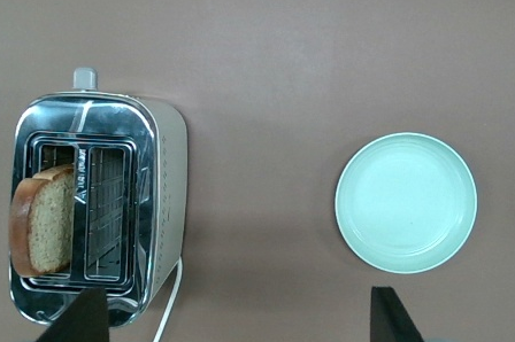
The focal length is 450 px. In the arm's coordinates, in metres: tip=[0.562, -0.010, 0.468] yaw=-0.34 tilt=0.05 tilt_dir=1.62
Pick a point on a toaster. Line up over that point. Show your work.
Toaster: at (123, 142)
Spot straight below the gripper: (268, 155)
Offset right in the picture ≈ -0.146 m
Offset up in the picture ≈ 0.037 m
Picture right, in the arm's axes = (cos(yaw), sin(yaw)) = (cos(-0.34), sin(-0.34)) = (0.943, -0.333)
Picture up, in the arm's axes = (-sin(yaw), cos(yaw)) = (0.333, 0.943)
Move = offset right × picture right + offset up × picture up = -0.146 × (0.943, -0.333) + 0.037 × (0.333, 0.943) = (-0.125, 0.084) m
Target = tip + move = (0.562, -0.010) + (-0.125, 0.084) = (0.437, 0.074) m
Length of the move = √((-0.125)² + 0.084²) = 0.151 m
Already lined up (within 0.02 m)? 0.151 ≥ 0.02, so no
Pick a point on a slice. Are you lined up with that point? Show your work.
Slice: at (41, 208)
Spot straight below the gripper: (268, 155)
Offset right in the picture ≈ -0.217 m
Offset up in the picture ≈ -0.024 m
Picture right, in the arm's axes = (cos(yaw), sin(yaw)) = (cos(-0.34), sin(-0.34)) = (0.943, -0.333)
Picture up, in the arm's axes = (-sin(yaw), cos(yaw)) = (0.333, 0.943)
Move = offset right × picture right + offset up × picture up = -0.217 × (0.943, -0.333) + (-0.024) × (0.333, 0.943) = (-0.213, 0.050) m
Target = tip + move = (0.562, -0.010) + (-0.213, 0.050) = (0.349, 0.040) m
Length of the move = √((-0.213)² + 0.050²) = 0.219 m
Lined up (within 0.02 m)? 0.219 ≥ 0.02, so no
